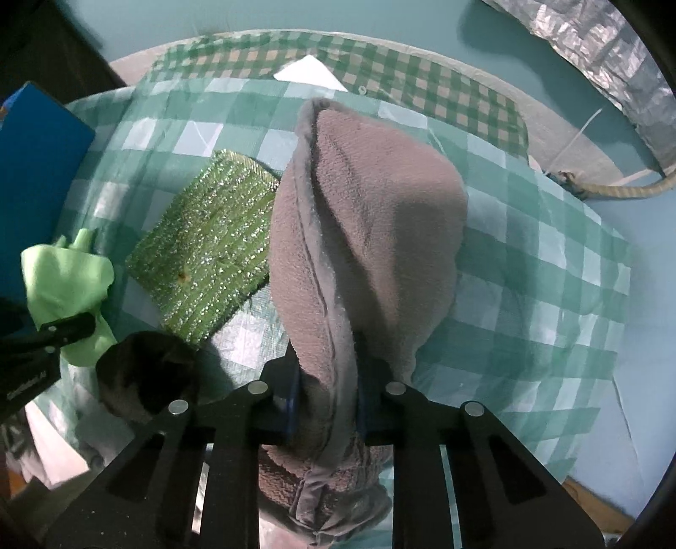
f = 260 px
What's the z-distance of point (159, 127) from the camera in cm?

approx. 15.2 cm

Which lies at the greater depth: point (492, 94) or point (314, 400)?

point (492, 94)

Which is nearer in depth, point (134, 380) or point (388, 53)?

point (134, 380)

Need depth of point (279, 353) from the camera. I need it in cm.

approx. 14.1 cm

